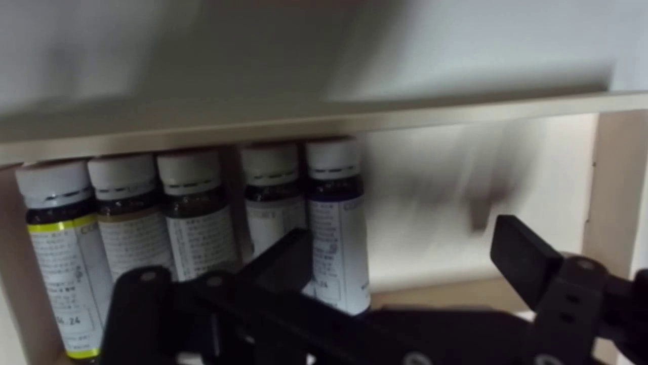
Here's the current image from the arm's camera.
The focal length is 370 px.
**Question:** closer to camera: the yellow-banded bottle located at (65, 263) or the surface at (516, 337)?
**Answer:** surface at (516, 337)

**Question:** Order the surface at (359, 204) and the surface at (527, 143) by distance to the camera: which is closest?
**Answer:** surface at (359, 204)

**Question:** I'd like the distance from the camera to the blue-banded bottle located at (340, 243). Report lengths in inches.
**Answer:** 5.7

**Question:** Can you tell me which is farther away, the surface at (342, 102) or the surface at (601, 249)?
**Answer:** surface at (601, 249)

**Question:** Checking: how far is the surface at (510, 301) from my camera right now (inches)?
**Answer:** 6.7

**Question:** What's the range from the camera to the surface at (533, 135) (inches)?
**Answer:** 6.5

